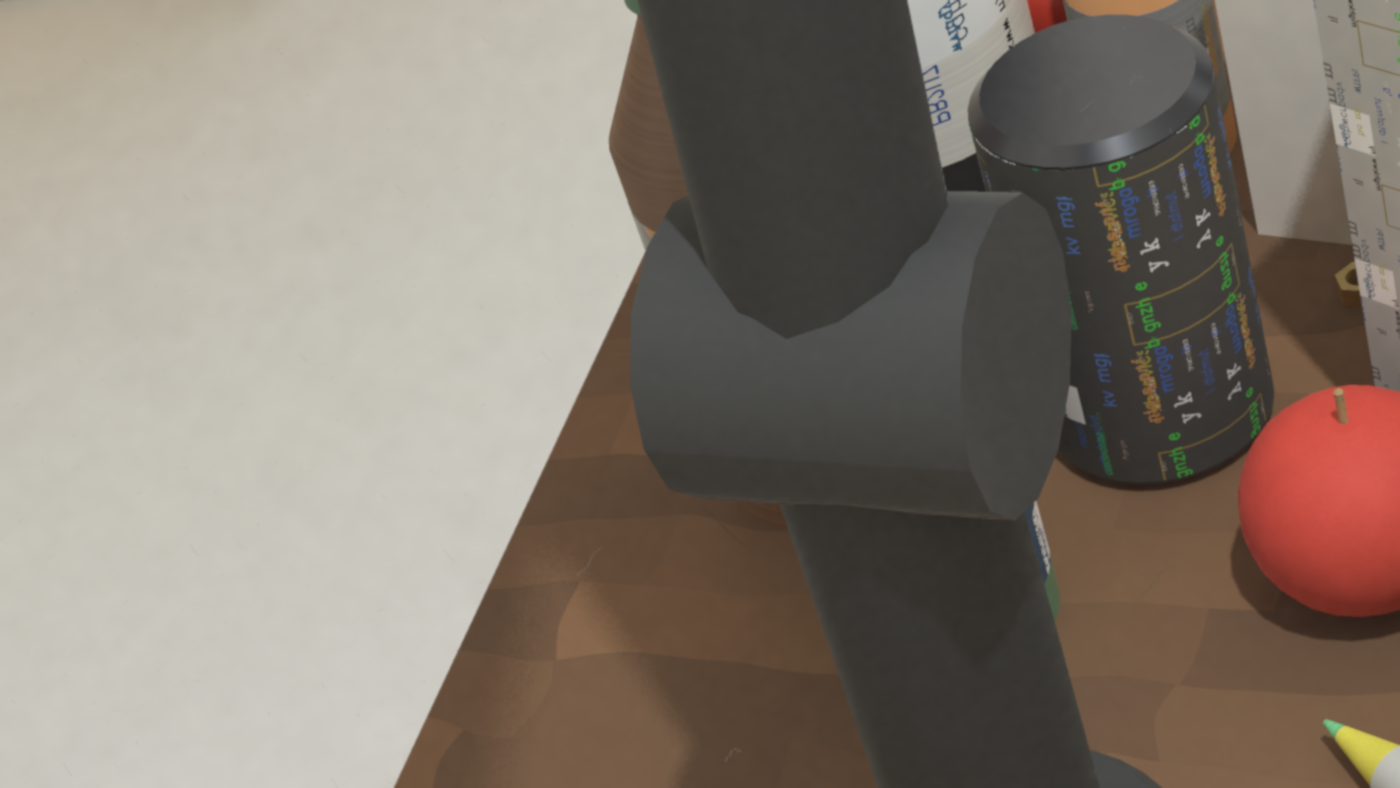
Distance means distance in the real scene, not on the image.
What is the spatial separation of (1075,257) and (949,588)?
195 millimetres

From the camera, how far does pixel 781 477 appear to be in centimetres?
56.2

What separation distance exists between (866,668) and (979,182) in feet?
1.041

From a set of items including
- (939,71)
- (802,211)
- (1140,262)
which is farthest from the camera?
(939,71)

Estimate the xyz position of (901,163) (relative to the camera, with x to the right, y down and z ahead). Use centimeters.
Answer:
(3.8, -4.3, 53.2)

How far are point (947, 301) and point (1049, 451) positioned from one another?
58 mm

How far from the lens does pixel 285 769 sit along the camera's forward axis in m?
1.757

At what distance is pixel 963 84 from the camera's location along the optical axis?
0.871 m

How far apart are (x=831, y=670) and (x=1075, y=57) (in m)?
0.181

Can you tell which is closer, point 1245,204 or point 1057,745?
point 1057,745

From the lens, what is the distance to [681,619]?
0.823 metres

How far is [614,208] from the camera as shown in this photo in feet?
6.935

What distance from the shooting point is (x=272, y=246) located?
7.216 ft

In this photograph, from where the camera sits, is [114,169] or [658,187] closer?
[658,187]

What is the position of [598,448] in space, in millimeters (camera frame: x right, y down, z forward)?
(-32, 17, 892)

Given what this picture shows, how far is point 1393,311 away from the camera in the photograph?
762 mm

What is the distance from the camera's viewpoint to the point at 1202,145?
2.449 feet

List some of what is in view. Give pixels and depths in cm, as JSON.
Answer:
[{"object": "can", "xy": [1135, 240], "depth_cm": 75.1}]
